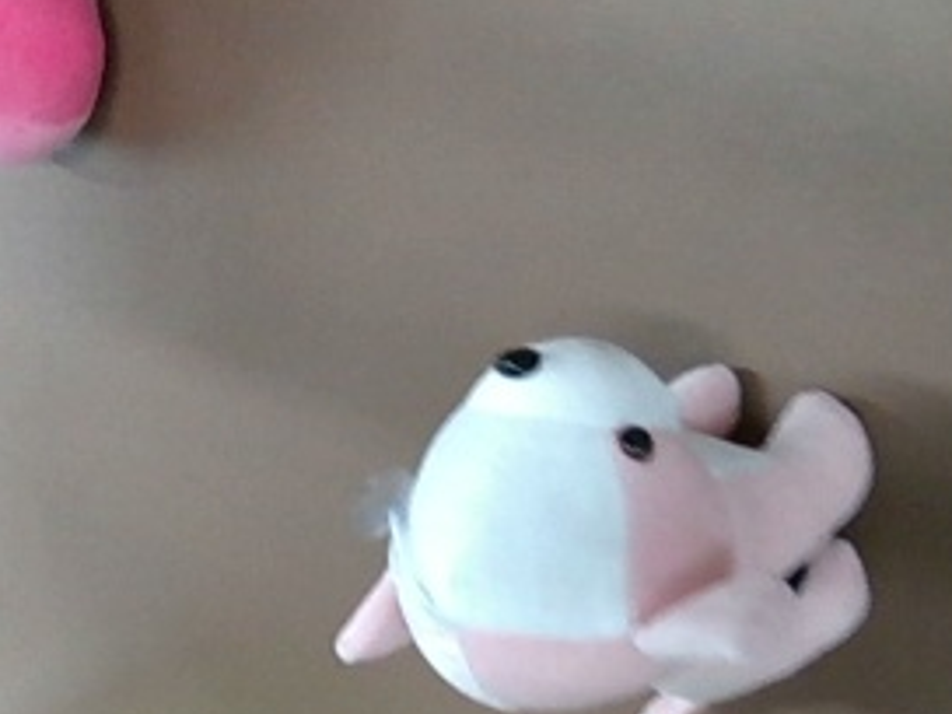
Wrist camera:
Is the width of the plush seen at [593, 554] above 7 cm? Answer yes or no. yes
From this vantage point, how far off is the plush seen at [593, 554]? About 38.7 cm.
